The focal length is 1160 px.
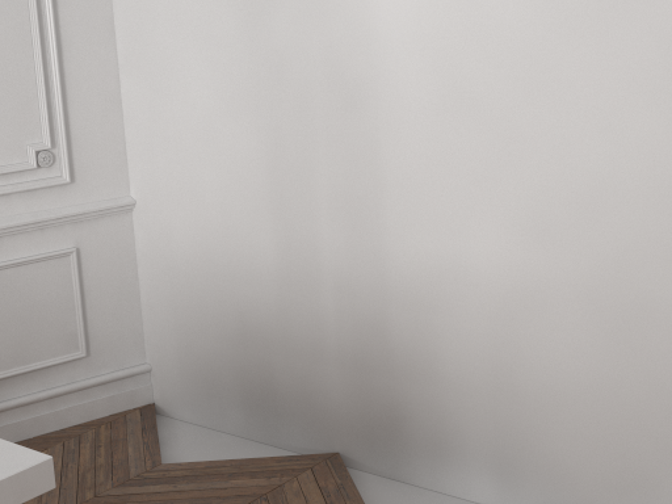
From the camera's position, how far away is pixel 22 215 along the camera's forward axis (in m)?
4.03

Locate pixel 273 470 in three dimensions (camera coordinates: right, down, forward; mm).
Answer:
(-203, 695, 3794)

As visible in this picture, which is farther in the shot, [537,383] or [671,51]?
[537,383]

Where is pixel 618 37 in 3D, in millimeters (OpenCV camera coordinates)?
(717, -547, 2973)

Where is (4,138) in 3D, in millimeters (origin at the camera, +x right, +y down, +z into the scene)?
(-1152, -391, 3946)

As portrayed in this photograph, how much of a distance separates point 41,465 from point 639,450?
1.77 meters

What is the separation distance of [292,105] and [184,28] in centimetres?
53

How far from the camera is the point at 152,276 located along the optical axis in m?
4.29

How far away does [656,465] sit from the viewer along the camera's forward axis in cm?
320

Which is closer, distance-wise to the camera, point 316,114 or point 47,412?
point 316,114

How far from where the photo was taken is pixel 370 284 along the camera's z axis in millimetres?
3657

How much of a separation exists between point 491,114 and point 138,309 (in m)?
1.73

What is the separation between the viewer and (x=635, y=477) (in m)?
3.25

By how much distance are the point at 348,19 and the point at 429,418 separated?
1.24m

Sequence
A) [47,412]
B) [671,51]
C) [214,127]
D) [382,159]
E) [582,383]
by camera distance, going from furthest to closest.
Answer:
[47,412]
[214,127]
[382,159]
[582,383]
[671,51]

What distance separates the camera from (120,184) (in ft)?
13.9

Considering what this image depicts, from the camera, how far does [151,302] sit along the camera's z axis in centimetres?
433

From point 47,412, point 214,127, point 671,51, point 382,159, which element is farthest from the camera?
point 47,412

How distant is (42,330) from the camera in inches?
163

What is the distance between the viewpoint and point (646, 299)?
3.10m

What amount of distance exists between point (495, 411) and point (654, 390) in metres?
0.50

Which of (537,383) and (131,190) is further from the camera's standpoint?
(131,190)

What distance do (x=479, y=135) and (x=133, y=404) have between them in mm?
1842
